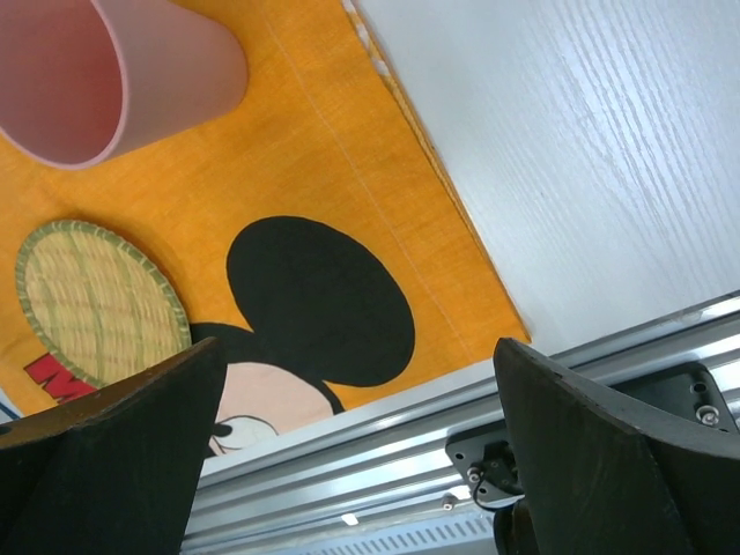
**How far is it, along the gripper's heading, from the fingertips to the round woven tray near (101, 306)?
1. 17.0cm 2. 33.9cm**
1. 17.0cm

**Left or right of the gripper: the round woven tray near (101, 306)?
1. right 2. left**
2. left

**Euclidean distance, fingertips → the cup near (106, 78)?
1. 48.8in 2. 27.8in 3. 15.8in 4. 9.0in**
4. 9.0in

